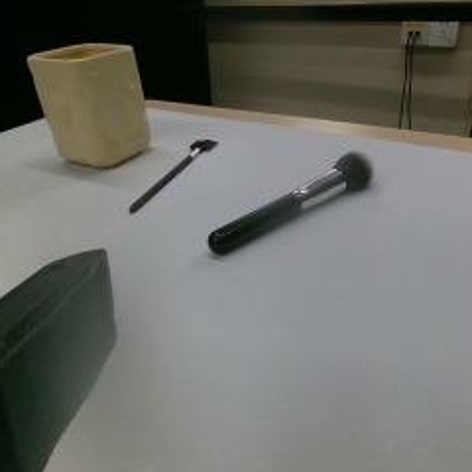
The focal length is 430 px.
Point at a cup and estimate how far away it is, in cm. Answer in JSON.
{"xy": [87, 77], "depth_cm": 38.9}
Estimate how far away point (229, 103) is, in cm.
182.0
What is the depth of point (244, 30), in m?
1.629
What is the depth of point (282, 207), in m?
0.322
